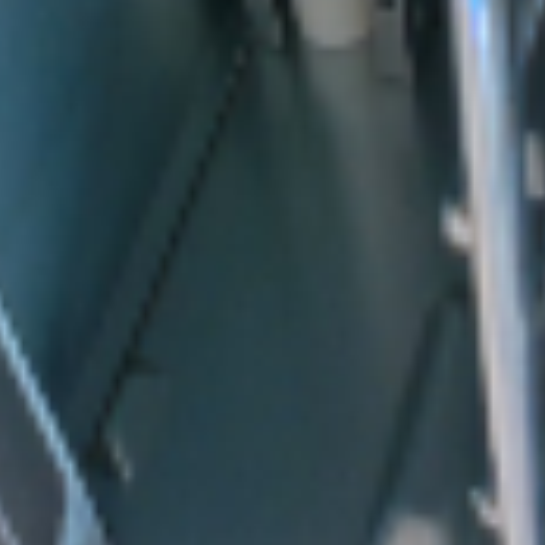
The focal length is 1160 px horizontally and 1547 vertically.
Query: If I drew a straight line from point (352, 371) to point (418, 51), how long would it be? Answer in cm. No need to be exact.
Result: 4 centimetres
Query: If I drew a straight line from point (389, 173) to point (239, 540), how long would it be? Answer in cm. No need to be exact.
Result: 5 centimetres
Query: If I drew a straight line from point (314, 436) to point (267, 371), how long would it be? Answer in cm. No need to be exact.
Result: 1 centimetre
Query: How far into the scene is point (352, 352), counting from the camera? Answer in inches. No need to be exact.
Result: 7 inches
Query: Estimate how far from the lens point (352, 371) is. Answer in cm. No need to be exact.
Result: 17 centimetres
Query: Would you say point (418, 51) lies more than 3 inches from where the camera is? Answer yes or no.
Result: yes
